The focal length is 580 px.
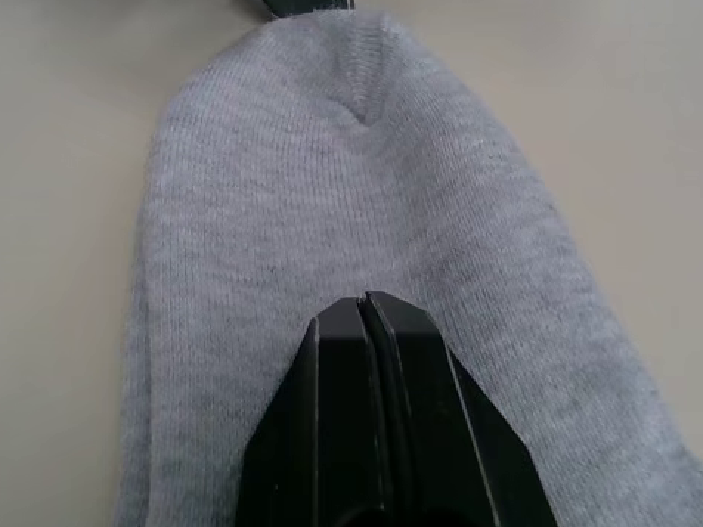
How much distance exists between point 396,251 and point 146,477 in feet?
0.183

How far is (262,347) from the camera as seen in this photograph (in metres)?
0.091

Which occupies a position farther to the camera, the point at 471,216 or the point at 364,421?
the point at 471,216

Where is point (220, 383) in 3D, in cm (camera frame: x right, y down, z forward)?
(-1.9, 1.7, 8.5)

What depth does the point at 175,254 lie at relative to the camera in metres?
0.098

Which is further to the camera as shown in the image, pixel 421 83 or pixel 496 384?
pixel 421 83

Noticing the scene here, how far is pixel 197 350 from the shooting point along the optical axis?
0.087 metres

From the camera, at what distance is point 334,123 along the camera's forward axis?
4.97 inches

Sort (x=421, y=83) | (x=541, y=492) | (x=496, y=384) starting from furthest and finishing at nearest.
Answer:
(x=421, y=83) → (x=496, y=384) → (x=541, y=492)

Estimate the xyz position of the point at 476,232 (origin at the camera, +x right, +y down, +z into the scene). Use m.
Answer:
(0.021, -0.005, 0.101)

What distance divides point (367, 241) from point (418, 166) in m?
0.019

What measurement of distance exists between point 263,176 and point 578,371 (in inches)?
2.65

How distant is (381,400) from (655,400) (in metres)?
0.042

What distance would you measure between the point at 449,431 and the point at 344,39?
0.098m

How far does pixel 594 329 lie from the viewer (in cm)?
8.8

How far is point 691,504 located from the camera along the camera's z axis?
7.5cm

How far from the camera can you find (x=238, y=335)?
0.300ft

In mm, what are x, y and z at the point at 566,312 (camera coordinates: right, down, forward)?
(33, 7, 90)

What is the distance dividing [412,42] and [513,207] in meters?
0.053

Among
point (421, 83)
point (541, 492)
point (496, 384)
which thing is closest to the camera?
point (541, 492)

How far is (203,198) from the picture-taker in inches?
4.25

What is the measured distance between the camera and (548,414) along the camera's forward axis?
8.1cm

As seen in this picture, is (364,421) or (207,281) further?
(207,281)
